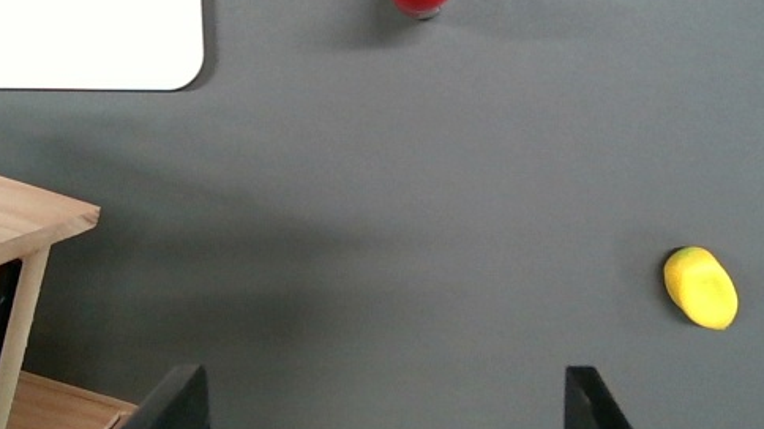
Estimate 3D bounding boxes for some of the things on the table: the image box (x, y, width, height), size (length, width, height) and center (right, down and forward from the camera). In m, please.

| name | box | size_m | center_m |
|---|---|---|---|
| yellow lemon | [663, 246, 76, 84] | [0.073, 0.050, 0.051] | [0.297, 0.067, 0.568] |

